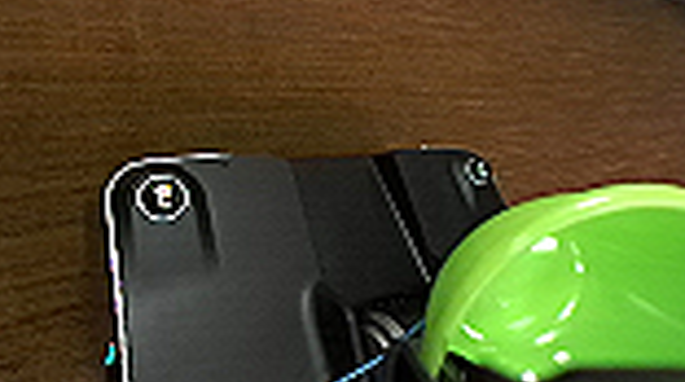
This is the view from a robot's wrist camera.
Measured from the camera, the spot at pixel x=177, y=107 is 71 centimetres away.
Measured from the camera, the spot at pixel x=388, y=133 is 80 centimetres away.
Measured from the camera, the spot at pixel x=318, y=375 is 45 centimetres away.
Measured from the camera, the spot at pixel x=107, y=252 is 48 centimetres away.
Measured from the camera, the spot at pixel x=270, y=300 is 47 centimetres away.
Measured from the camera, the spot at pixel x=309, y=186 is 63 centimetres away.
